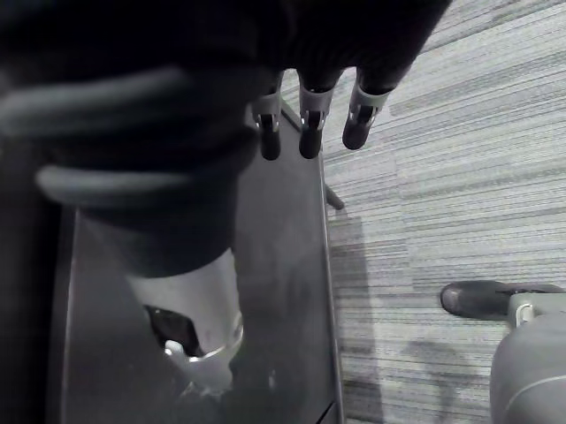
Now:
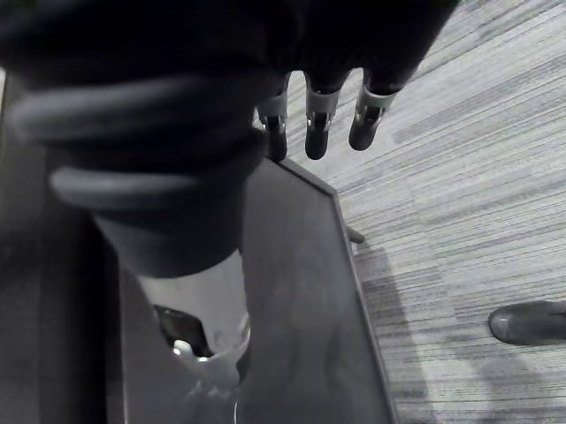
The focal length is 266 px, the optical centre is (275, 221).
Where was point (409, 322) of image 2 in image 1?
[369, 287]
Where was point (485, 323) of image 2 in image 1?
[437, 295]
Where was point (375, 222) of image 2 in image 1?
[357, 191]
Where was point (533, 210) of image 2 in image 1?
[504, 197]
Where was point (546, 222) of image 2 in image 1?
[513, 209]
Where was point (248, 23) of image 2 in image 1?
on the gripper
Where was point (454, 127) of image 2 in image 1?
[448, 107]
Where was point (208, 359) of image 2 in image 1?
on the gripper
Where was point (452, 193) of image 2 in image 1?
[433, 171]
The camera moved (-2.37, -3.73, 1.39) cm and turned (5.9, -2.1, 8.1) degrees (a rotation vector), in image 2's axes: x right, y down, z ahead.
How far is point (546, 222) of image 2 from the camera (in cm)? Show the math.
Match in image 1: (513, 209)
Lens distortion: too large to triangulate
Depth ~ 46.4 cm
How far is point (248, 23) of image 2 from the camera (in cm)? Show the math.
Match in image 1: it moves with the camera, so can't triangulate
Depth ~ 4.7 cm
